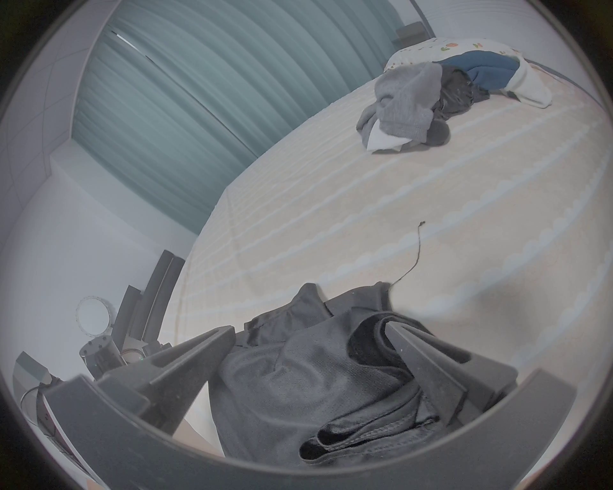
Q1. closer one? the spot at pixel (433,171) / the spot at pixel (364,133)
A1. The spot at pixel (433,171)

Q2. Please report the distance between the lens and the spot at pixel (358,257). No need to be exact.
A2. Around 20 cm

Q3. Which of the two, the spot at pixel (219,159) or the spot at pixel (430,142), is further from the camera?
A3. The spot at pixel (219,159)

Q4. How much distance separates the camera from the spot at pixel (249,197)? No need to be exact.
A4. Around 66 cm

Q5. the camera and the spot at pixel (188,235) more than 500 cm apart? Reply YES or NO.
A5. NO

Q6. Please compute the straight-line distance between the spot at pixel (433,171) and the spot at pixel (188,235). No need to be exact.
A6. Around 276 cm

